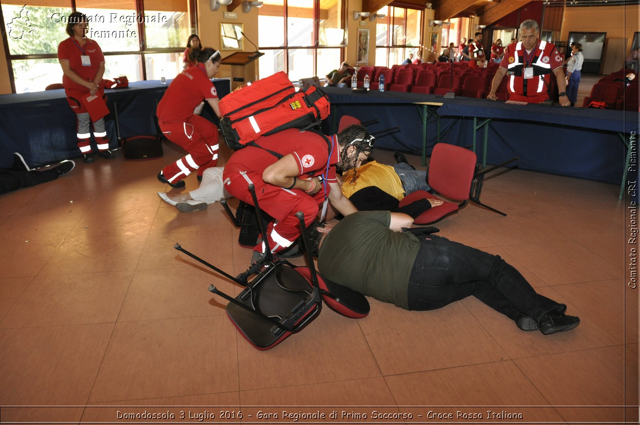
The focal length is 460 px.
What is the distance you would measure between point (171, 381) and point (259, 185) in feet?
3.83

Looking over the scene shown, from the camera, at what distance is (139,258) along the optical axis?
10.9ft

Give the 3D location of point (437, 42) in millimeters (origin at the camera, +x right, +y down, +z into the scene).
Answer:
(5146, -7409, 20156)

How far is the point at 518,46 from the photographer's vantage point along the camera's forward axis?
206 inches

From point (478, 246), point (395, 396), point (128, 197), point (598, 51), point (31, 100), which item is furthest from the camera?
point (598, 51)

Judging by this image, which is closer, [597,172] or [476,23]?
[597,172]

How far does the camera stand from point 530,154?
208 inches

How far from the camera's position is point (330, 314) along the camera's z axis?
8.68 ft

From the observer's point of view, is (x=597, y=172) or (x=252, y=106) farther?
(x=597, y=172)

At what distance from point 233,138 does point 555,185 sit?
376 centimetres

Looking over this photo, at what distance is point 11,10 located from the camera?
756 centimetres

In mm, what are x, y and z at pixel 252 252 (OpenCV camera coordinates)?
(-481, 288, 3293)

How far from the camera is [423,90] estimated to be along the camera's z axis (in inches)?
340

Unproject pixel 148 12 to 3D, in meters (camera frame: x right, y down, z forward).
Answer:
(-3.62, -4.22, 9.73)

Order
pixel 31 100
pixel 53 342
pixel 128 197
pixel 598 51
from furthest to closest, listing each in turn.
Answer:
pixel 598 51 → pixel 31 100 → pixel 128 197 → pixel 53 342

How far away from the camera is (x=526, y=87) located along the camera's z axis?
5324 millimetres

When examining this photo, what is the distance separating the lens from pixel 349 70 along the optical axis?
36.1ft

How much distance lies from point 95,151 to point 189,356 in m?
4.90

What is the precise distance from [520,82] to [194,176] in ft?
13.0

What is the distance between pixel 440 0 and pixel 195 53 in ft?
57.0

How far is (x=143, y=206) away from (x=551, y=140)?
4.32 meters

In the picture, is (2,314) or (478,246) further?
(478,246)

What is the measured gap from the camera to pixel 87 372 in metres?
2.17
